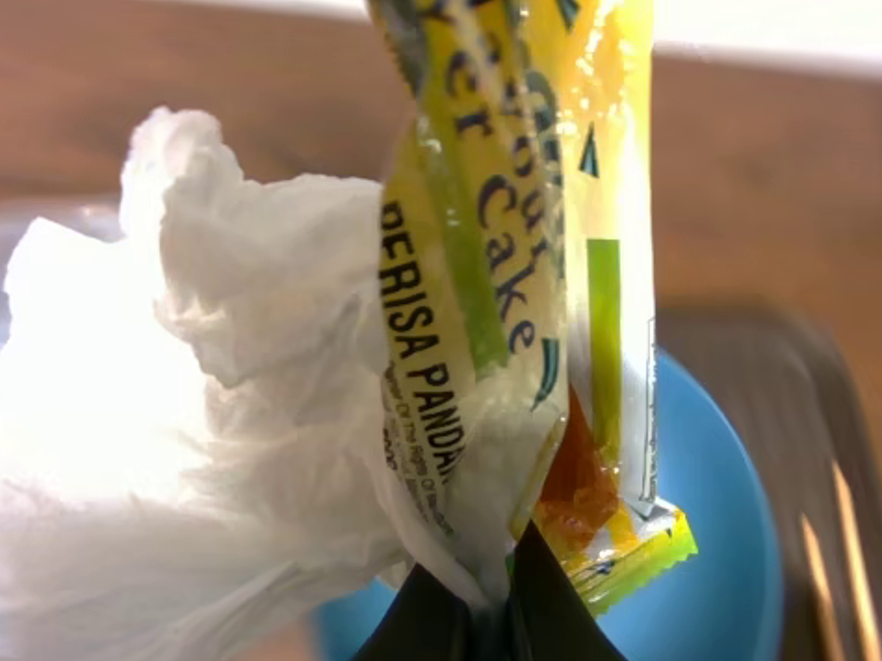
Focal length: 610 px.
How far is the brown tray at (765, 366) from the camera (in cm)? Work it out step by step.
Real size: about 18.1 cm
Edges: (734, 309), (855, 626)
Size in pixels = sqrt((855 - 734)^2 + (626 - 309)^2) = 339 px
Depth = focal length * real size / size in pixels = 610 * 18.1 / 339 = 32.6 cm
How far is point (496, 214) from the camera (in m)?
0.08
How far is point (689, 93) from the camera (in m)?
0.42
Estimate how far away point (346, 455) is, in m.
0.18
